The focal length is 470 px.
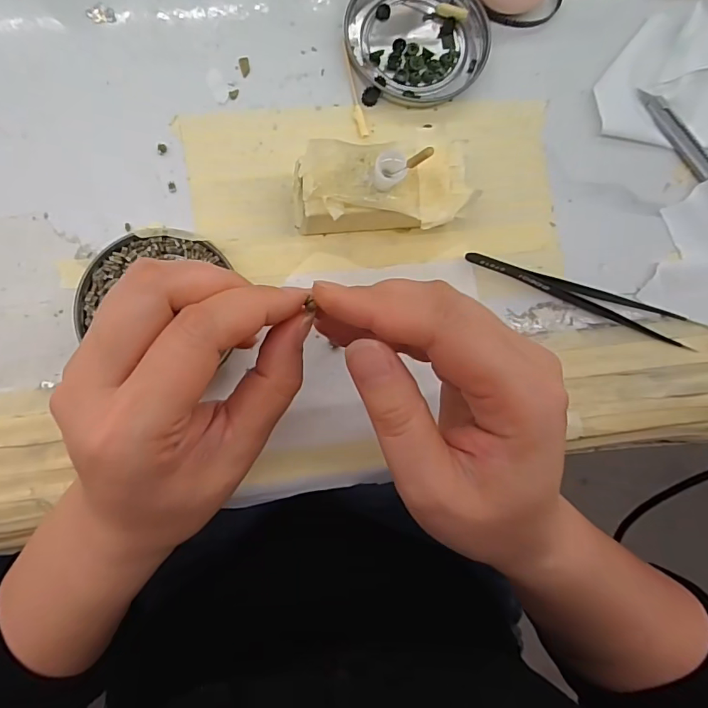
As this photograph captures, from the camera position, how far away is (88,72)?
0.23 m

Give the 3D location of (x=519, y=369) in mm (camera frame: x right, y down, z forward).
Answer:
(52, 4, 158)

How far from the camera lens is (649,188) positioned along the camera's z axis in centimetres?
27.5

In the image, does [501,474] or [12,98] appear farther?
[12,98]

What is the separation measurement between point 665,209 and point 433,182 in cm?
14.7

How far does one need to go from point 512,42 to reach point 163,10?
198 mm

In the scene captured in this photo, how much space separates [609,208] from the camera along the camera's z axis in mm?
271

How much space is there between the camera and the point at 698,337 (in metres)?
0.27

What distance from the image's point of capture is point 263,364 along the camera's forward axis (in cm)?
16.8

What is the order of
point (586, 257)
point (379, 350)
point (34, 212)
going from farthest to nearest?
point (586, 257)
point (34, 212)
point (379, 350)

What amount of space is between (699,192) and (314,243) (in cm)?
21.5

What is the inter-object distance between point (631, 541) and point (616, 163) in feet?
5.34

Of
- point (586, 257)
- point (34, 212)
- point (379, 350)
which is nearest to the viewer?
point (379, 350)

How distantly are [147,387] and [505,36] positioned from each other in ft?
0.90

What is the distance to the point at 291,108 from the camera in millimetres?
245

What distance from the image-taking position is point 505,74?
264 millimetres

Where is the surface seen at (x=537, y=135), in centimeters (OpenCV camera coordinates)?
(10.2, -12.4, 26.5)

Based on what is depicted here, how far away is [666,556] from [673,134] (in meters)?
1.61

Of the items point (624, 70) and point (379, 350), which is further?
point (624, 70)

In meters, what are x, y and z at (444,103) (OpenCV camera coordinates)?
(0.050, -0.141, 0.258)

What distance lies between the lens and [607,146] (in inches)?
10.58

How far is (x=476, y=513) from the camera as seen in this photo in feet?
0.55
